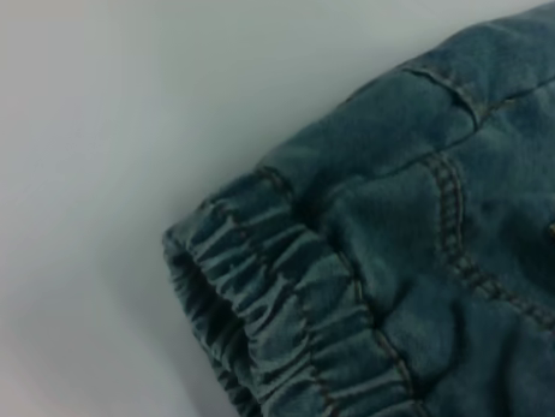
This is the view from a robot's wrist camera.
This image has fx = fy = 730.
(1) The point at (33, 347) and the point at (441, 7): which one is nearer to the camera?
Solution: point at (33, 347)
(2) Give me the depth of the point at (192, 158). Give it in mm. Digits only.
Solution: 265
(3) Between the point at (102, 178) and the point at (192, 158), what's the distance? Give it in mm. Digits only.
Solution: 34
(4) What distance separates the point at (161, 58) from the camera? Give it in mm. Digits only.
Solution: 287
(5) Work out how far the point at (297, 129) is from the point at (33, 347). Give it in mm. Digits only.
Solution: 129
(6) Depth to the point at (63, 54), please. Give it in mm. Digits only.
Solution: 277
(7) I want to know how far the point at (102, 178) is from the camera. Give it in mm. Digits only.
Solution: 252
